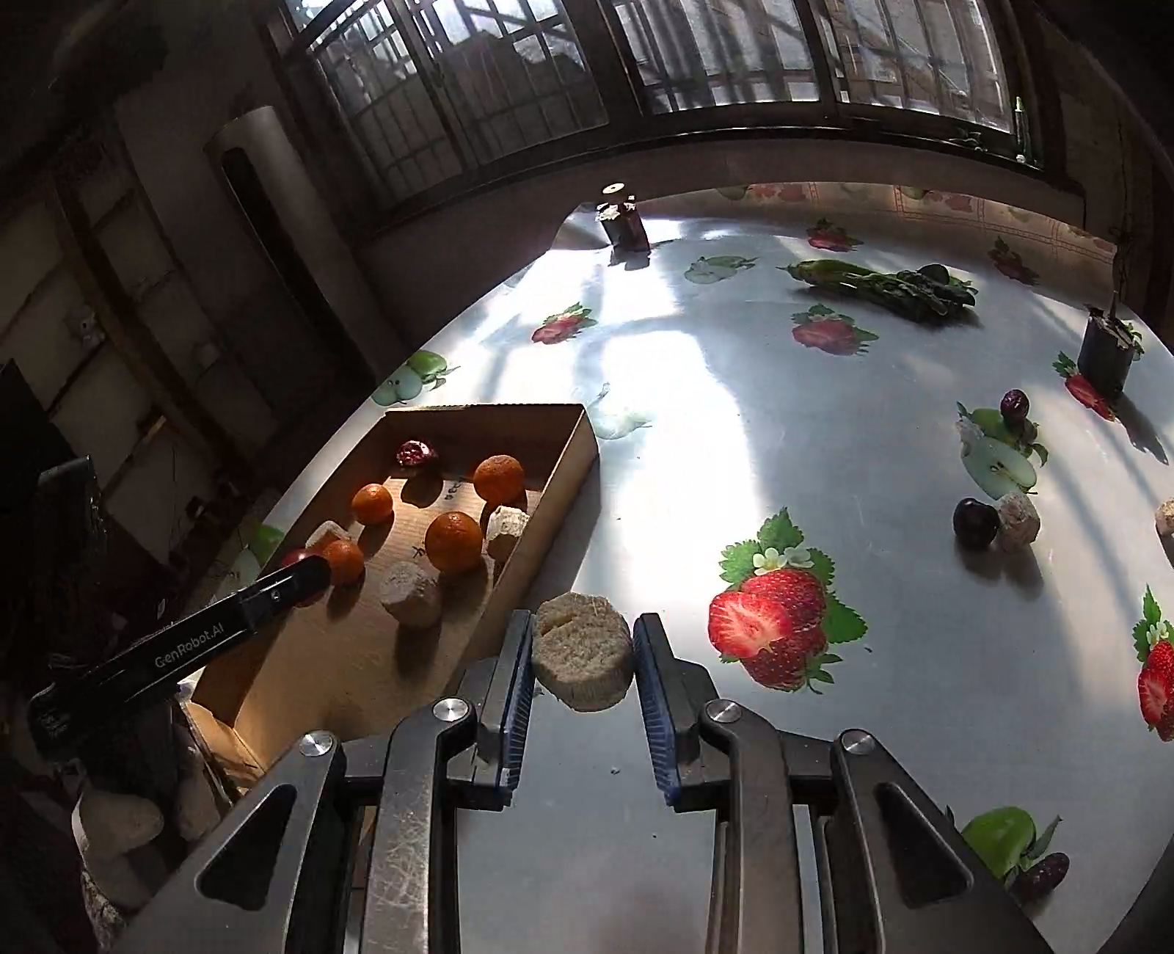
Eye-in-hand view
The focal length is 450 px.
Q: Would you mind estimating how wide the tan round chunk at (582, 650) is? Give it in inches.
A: Around 0.9 in.
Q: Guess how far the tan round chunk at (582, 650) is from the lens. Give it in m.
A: Around 0.102 m.
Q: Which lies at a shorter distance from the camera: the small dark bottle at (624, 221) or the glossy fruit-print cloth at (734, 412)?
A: The glossy fruit-print cloth.
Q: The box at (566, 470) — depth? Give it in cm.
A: Around 25.6 cm.
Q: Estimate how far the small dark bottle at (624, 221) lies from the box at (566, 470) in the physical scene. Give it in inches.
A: Around 19.4 in.
